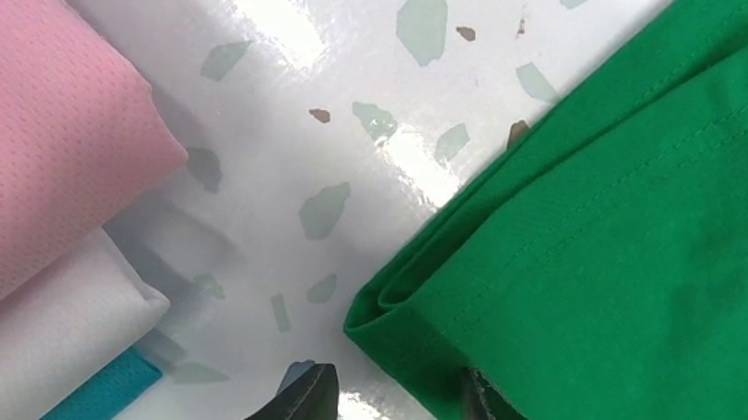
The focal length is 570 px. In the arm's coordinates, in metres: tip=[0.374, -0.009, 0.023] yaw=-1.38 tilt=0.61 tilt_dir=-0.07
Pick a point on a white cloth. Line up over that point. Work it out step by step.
White cloth: pixel (36, 346)
Going straight down, the gripper lands at: (395, 374)
Error right in the image ≈ -0.071 m
Error up in the image ≈ 0.024 m
Image right, in the arm's axes = (cos(yaw), sin(yaw)) = (cos(-1.38), sin(-1.38)) = (0.190, -0.982)
Image up, in the arm's axes = (-sin(yaw), cos(yaw)) = (0.982, 0.190)
Move = error right * image right + error up * image up = -0.071 * (0.190, -0.982) + 0.024 * (0.982, 0.190) = (0.010, 0.074) m
Target = tip + move = (0.374, -0.009) + (0.010, 0.074) = (0.384, 0.065) m
Length of the move = sqrt(0.010^2 + 0.074^2) = 0.075 m
Lined up before the move (within 0.02 m)? 0.075 >= 0.02, so no
